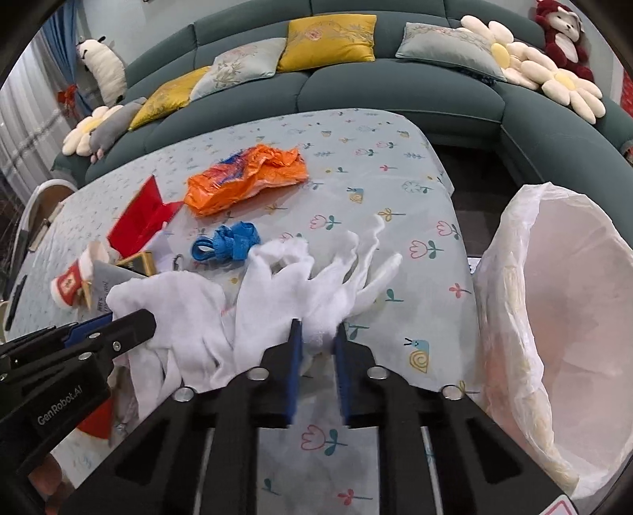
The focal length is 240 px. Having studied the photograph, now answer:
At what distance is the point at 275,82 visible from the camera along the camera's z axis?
697 millimetres

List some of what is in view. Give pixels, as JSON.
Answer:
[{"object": "white liner", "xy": [554, 277]}]

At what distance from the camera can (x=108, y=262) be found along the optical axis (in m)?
0.223

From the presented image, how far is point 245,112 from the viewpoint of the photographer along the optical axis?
684mm

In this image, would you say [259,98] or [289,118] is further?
[259,98]

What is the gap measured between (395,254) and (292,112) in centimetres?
72.7

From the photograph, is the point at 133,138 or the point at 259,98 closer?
the point at 259,98

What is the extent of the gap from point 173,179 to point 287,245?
259mm

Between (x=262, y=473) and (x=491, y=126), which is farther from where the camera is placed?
(x=491, y=126)

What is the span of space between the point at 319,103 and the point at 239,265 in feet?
2.246

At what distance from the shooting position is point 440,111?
0.580 meters

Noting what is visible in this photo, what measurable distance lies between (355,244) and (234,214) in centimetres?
12.0

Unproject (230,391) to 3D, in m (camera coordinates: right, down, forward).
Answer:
(-0.028, 0.040, 0.067)

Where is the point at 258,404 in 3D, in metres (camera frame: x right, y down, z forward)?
(-0.019, 0.044, 0.067)

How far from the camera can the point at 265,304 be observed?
0.458ft

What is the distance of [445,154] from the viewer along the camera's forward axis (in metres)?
0.931

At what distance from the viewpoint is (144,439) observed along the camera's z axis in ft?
0.138

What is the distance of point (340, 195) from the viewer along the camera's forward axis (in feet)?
0.672
